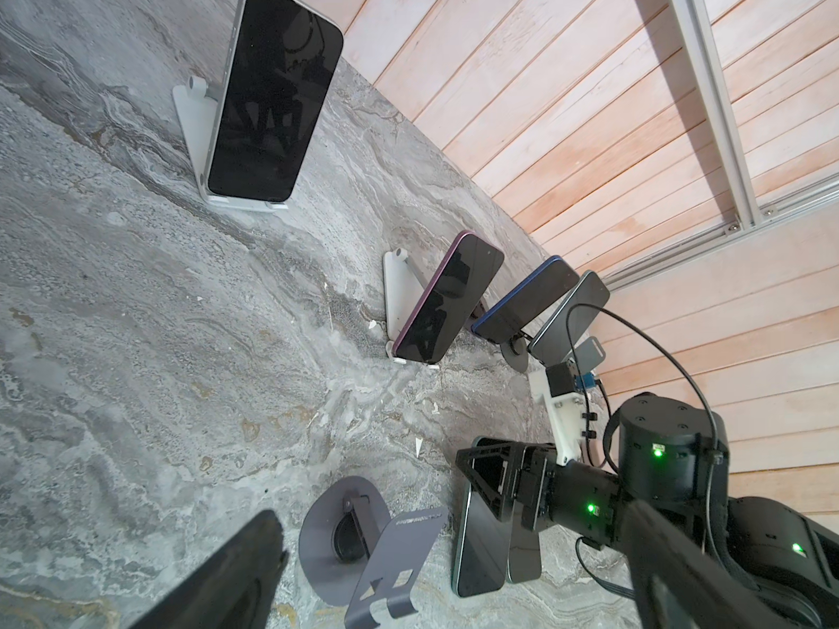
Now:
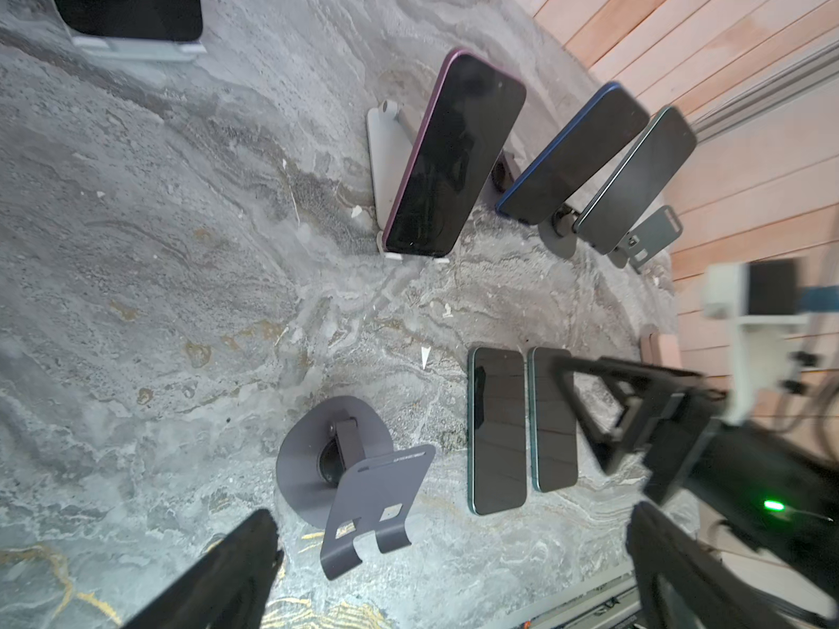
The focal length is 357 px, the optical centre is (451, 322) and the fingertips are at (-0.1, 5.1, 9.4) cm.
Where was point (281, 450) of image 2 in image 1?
[304, 522]
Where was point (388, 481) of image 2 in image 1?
[405, 543]
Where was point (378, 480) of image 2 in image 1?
[398, 541]
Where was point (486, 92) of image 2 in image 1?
[478, 257]
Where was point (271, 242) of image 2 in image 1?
[311, 343]
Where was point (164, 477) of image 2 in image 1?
[210, 541]
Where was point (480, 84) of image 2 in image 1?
[475, 251]
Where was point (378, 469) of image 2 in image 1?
[399, 527]
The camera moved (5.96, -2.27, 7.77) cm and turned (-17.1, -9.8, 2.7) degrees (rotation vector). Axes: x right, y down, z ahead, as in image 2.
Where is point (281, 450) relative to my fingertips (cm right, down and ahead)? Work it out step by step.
Match in image 1: (304, 522)
Lens distortion: small
Corrected for the turn = (304, 522) rotated by (17.1, 9.8, -2.7) degrees = (389, 397)
Shift in x = 389 - 281 = 108 px
Pixels from centre = 389 - 451 = -62 px
Depth = (focal length * move right - pixels from centre * move ahead) / shift = (357 * 5.96 - (-62) * 7.77) / 108 = (2127.72 - (-481.74)) / 108 = 2609.46 / 108 = 24.2 cm
Right of the camera ~ -11.5 cm
Down from the camera ~ 8.1 cm
From the fingertips = (right, down, depth) - fingertips = (-11.5, 8.1, 24.2) - (-0.1, 5.1, 9.4) = (-11.4, 3.0, 14.8) cm
Between the fingers? no
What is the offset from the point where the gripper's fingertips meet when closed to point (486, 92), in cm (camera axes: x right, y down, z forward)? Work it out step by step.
Match in image 1: (478, 257)
Lens distortion: small
Corrected for the turn = (478, 257) rotated by (17.1, 9.8, -2.7) degrees = (542, 130)
Shift in x = 542 - 486 = 56 px
Pixels from centre = 542 - 451 = 91 px
Depth = (focal length * move right - pixels from centre * move ahead) / shift = (357 * 5.96 - 91 * 7.77) / 56 = (2127.72 - 707.07) / 56 = 1420.65 / 56 = 25.4 cm
Right of the camera ~ 2.5 cm
Down from the camera ~ -15.3 cm
From the fingertips = (right, down, depth) - fingertips = (2.5, -15.3, 25.4) - (-0.1, 5.1, 9.4) = (2.6, -20.4, 16.0) cm
Between the fingers? no
